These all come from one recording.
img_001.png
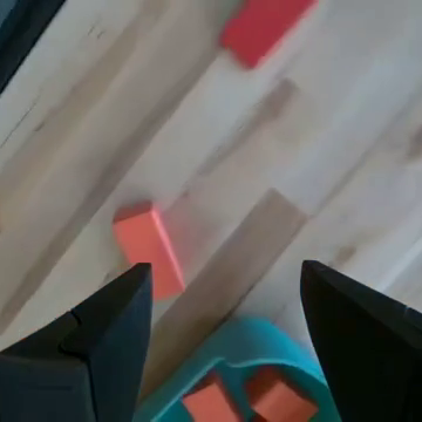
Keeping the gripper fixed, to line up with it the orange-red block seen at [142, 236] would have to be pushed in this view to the right.
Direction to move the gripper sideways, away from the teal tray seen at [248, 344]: left.
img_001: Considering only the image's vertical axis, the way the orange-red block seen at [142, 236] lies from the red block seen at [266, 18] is down.
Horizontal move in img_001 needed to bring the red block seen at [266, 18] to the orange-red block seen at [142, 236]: left.
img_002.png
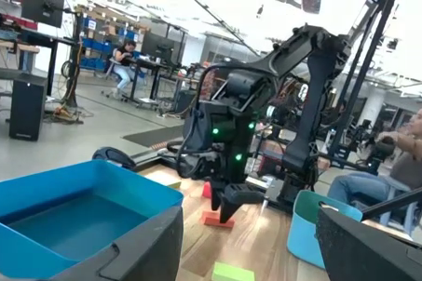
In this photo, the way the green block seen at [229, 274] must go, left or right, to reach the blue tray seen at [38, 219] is left.
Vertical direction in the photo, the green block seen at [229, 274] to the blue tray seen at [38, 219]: up.
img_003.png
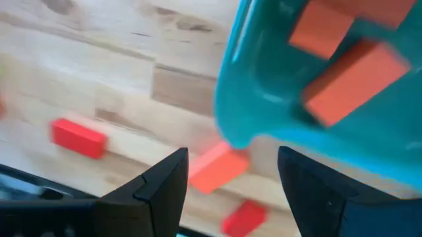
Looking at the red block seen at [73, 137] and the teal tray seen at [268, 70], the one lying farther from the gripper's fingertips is the red block.
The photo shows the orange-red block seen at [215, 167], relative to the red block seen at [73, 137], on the right.
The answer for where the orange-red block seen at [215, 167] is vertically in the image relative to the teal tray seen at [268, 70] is down.
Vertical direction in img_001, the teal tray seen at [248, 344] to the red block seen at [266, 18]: up.
